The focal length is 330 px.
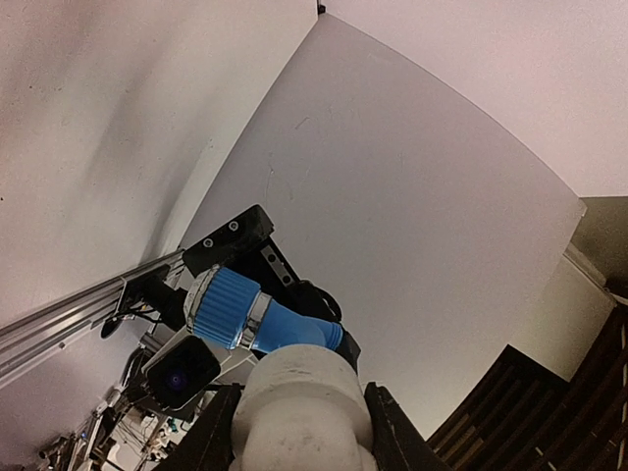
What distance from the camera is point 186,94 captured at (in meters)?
0.44

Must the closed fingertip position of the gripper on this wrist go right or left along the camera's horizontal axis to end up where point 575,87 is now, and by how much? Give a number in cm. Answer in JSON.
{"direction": "right", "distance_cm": 50.7}

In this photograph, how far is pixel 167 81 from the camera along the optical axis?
37.3 centimetres

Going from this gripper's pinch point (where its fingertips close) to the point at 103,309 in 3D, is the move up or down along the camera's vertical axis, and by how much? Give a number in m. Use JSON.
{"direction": "down", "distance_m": 0.097}

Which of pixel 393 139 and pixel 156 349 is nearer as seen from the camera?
pixel 393 139

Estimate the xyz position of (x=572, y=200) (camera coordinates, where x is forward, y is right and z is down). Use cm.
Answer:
(78.6, 80.7, -8.8)

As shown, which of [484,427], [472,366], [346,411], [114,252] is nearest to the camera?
[346,411]

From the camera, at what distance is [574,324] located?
1335 mm

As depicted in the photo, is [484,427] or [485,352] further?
[484,427]

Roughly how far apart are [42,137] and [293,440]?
0.32m

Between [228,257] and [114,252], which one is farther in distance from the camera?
[114,252]

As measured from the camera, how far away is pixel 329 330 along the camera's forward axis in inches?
8.45

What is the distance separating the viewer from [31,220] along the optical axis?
26.7cm

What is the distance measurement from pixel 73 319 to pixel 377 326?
715mm

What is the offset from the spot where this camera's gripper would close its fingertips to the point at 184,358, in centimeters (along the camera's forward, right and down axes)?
(11.4, -8.3, 3.7)

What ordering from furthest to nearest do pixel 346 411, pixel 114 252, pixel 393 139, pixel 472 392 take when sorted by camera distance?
1. pixel 472 392
2. pixel 393 139
3. pixel 114 252
4. pixel 346 411

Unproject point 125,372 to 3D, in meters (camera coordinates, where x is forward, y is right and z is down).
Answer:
(0.872, -0.562, 0.444)

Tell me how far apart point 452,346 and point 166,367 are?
0.87 metres

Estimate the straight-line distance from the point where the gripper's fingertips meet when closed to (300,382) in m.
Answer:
0.02

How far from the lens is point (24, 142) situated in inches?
8.28

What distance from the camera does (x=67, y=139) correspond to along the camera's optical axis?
26.5cm

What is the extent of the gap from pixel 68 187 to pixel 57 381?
1.324 feet

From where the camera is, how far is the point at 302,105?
2.620 ft

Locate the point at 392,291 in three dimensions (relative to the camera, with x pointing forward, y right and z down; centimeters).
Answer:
(84.6, 22.9, 16.3)

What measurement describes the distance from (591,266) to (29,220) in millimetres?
2077

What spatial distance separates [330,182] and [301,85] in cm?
25.6

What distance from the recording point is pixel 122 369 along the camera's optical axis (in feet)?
2.74
